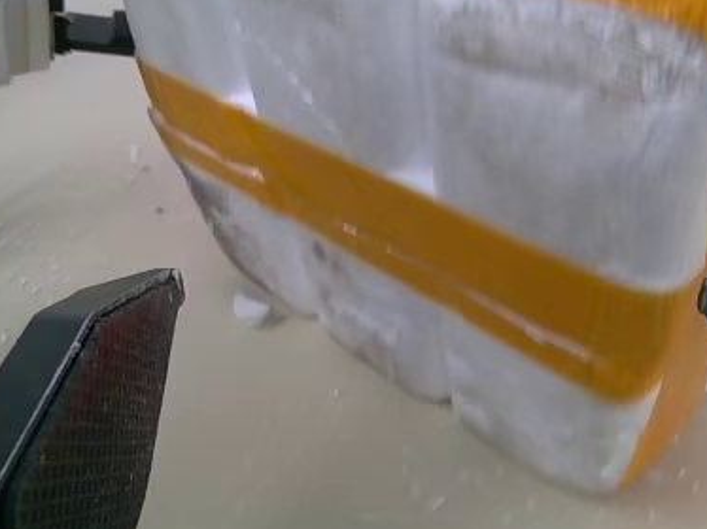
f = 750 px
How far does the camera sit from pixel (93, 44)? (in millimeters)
333
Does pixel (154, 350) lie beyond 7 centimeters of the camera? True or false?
true
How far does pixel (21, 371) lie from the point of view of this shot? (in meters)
0.069
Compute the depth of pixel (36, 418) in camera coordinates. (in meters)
0.064
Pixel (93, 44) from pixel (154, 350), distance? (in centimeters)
28.1
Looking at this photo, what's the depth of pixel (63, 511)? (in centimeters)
6.6
